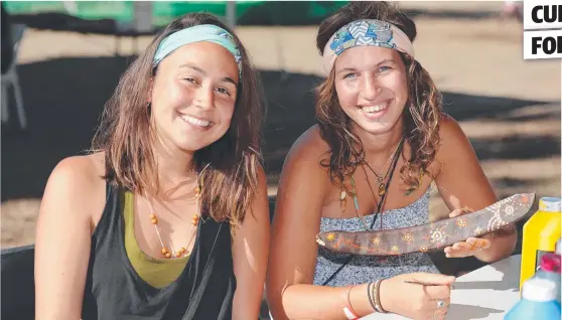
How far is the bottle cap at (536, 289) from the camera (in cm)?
206.8
